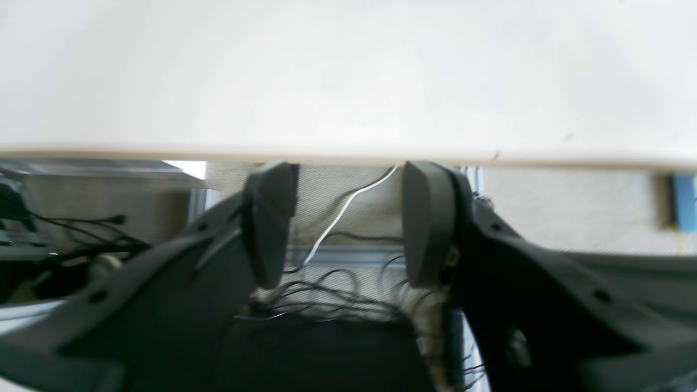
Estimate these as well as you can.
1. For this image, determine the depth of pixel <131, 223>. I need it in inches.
Approximately 37.3 inches.
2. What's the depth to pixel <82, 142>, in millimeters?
Approximately 184 millimeters.
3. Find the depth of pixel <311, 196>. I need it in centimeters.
Approximately 94.3 centimeters.
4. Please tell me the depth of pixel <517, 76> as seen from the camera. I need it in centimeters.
Approximately 15.5 centimeters.
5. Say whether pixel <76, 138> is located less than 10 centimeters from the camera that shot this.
No.
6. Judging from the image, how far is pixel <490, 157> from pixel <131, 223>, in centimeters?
Approximately 112.2 centimeters.
